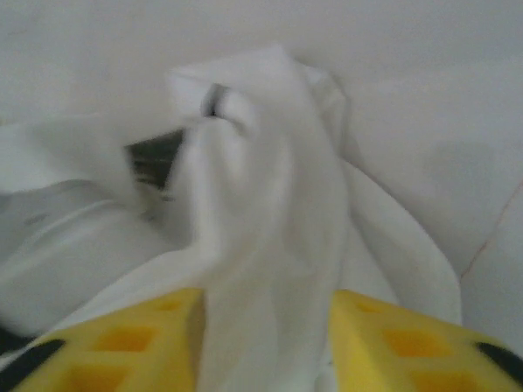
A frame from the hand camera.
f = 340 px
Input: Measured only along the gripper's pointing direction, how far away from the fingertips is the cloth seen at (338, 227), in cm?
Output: 5.8 centimetres.
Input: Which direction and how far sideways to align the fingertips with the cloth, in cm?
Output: Right: 3.1 centimetres.
